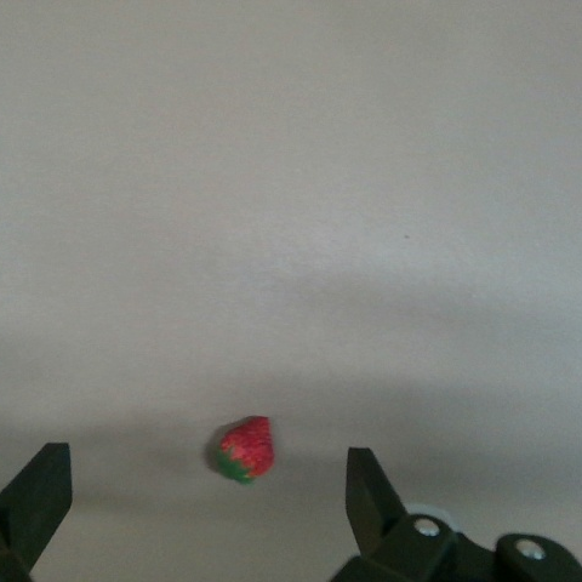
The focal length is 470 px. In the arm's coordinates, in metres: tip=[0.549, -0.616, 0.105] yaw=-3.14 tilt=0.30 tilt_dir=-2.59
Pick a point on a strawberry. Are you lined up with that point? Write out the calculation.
Strawberry: pixel (244, 454)
Where the gripper would land: (174, 417)
Offset right in the picture: about 0.033 m
Offset up in the picture: about -0.016 m
Picture right, in the arm's axes = (cos(yaw), sin(yaw)) = (cos(-3.14), sin(-3.14)) = (-1.000, -0.002)
Picture up, in the arm's axes = (-sin(yaw), cos(yaw)) = (0.002, -1.000)
Move = offset right * picture right + offset up * picture up = 0.033 * (-1.000, -0.002) + (-0.016) * (0.002, -1.000) = (-0.033, 0.016) m
Target = tip + move = (0.549, -0.616) + (-0.033, 0.016) = (0.516, -0.600) m
Length of the move = sqrt((-0.033)^2 + 0.016^2) = 0.037 m
Lined up (within 0.02 m)? 0.037 >= 0.02, so no
